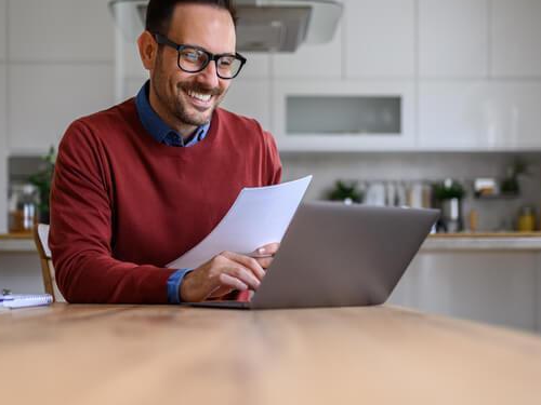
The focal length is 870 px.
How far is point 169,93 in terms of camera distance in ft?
6.06

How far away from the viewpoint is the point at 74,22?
544 cm

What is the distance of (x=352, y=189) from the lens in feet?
19.3

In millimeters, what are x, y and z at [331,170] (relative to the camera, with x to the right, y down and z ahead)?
(422, -225, 6031)

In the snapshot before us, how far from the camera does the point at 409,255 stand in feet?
4.25

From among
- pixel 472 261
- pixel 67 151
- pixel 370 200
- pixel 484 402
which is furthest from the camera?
pixel 370 200

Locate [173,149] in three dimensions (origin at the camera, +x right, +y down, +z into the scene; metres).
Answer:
(-0.20, -0.11, 1.83)

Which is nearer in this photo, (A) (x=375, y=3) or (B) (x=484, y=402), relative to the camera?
(B) (x=484, y=402)

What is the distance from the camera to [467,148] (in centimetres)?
573

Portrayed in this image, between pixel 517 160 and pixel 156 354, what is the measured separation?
589 centimetres

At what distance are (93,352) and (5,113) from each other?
207 inches

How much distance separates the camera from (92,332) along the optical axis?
64 centimetres

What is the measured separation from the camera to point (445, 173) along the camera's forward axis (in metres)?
6.06

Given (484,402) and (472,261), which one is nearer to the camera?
(484,402)

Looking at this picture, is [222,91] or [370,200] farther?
[370,200]

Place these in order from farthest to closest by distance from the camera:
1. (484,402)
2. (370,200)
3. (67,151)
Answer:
(370,200), (67,151), (484,402)

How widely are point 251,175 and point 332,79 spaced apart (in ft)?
12.7

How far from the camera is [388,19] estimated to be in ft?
18.7

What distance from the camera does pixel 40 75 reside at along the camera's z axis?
5464 mm

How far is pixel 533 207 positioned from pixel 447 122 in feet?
3.19

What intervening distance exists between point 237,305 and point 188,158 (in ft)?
2.30

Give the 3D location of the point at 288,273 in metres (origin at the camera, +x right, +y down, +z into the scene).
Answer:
(0.02, 0.09, 1.11)

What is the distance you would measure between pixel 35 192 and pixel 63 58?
0.88 meters
